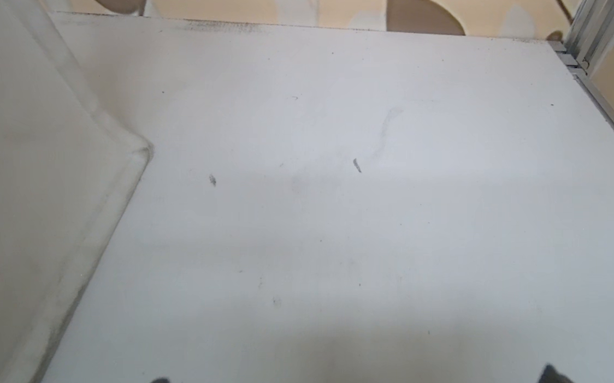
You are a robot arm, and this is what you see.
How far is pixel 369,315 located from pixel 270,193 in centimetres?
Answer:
9.9
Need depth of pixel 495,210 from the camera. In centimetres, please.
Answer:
23.8
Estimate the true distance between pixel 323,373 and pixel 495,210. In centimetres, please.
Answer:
15.3
